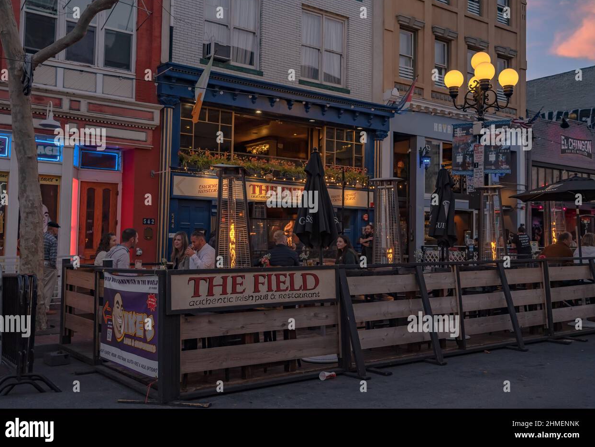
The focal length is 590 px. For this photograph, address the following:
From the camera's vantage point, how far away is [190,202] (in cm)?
1657

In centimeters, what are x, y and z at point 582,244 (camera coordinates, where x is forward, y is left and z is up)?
(1325, -636, -46)

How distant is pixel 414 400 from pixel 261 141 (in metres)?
13.5

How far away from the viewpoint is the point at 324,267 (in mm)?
7246

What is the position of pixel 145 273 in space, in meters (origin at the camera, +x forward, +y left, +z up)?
(6.28, 1.61, -0.53)

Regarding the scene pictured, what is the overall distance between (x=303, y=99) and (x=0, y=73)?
8.60 m

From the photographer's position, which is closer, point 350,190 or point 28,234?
point 28,234

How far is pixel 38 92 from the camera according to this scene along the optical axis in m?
14.0

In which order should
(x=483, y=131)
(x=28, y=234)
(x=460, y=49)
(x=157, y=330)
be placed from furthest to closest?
(x=460, y=49) > (x=483, y=131) > (x=28, y=234) > (x=157, y=330)

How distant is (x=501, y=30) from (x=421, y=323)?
66.8 ft

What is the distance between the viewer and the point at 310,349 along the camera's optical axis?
7.04 m

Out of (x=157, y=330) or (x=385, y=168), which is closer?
(x=157, y=330)

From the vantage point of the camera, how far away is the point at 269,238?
59.0 ft

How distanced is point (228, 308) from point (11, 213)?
9451 millimetres

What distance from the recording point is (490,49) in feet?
79.4

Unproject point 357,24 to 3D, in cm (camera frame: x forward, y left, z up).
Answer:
(2051, -206, 689)

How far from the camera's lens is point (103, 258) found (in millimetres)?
9809

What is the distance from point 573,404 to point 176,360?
4.06 m

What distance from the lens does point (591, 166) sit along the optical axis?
28575 millimetres

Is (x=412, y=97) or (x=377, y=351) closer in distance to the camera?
(x=377, y=351)

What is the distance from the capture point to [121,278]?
6.83 metres

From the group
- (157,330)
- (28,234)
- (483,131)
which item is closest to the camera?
(157,330)
